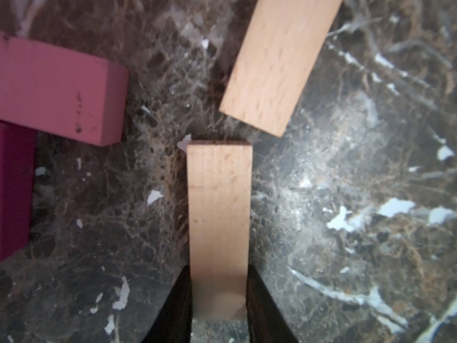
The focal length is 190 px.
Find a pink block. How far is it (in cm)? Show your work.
Position in the image: (41, 86)
Edge pixels: (22, 125), (44, 43)
Size in pixels = sqrt((44 - 22)^2 + (125 - 43)^2) = 85 px
True size ≈ 2.9 cm
Depth = focal length * true size / size in pixels = 190 * 2.9 / 85 = 6.5 cm
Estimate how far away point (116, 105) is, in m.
0.076
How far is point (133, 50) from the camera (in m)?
0.078
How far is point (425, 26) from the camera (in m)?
0.073
